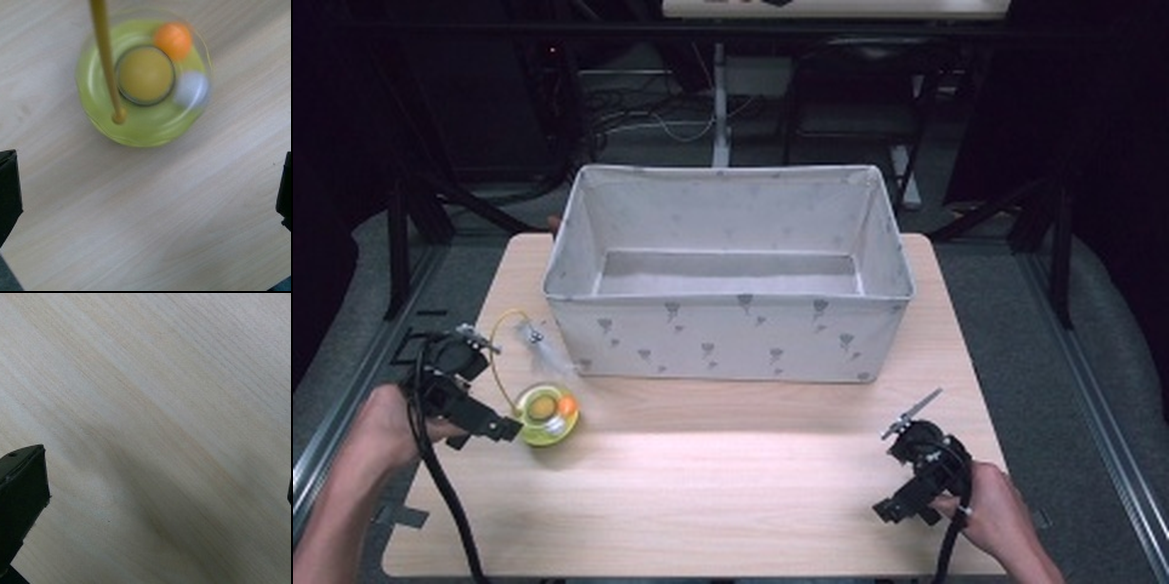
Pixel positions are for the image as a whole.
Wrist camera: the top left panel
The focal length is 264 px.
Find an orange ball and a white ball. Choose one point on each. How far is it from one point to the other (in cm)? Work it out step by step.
Orange ball: at (172, 40), depth: about 15.3 cm
White ball: at (192, 90), depth: about 16.3 cm
Gap across the image: about 3.0 cm
Depth gap = 16.3 - 15.3 = 1.0 cm
Distance = sqrt(gap across the image^2 + depth gap^2) = sqrt(3.0^2 + 1.0^2) = 3.2 cm
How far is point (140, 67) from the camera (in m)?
0.153
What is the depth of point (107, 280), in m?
0.220
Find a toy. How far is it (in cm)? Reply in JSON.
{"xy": [143, 81], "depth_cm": 15.4}
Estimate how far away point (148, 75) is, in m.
0.153
